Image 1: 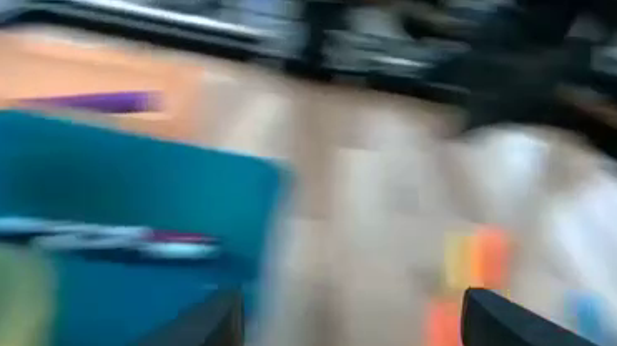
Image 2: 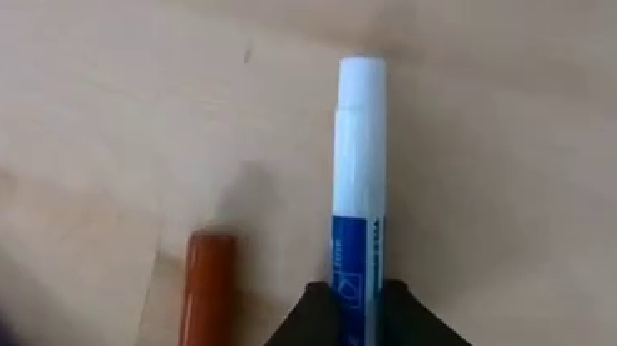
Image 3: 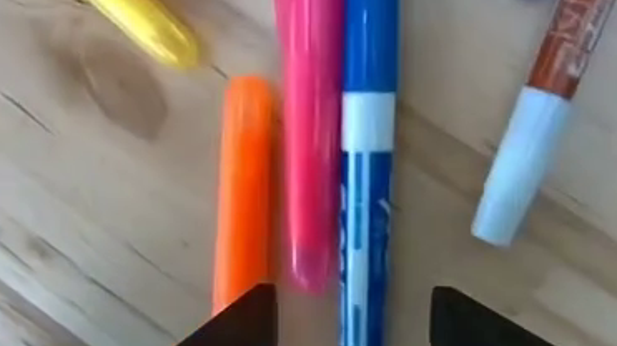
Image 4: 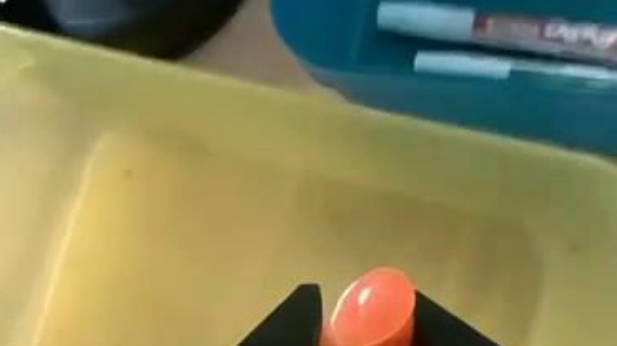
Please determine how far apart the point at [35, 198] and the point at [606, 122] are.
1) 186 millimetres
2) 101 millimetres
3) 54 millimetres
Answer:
1)
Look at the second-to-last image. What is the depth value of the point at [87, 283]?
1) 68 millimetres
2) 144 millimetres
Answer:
2)
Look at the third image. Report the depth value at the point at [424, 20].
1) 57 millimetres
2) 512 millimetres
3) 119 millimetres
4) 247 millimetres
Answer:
3)
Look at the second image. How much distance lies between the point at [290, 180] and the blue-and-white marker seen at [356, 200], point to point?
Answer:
10 millimetres
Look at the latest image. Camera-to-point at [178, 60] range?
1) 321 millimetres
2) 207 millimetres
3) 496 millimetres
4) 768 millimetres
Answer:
2)
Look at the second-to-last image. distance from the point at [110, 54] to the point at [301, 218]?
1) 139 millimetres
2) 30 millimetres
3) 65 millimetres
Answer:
3)
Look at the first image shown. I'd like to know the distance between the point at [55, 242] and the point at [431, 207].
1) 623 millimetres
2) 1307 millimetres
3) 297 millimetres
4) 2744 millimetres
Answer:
3)
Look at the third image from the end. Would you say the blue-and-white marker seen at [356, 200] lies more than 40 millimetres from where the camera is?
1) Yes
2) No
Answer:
1)
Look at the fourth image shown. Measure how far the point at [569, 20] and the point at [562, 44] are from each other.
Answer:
16 millimetres
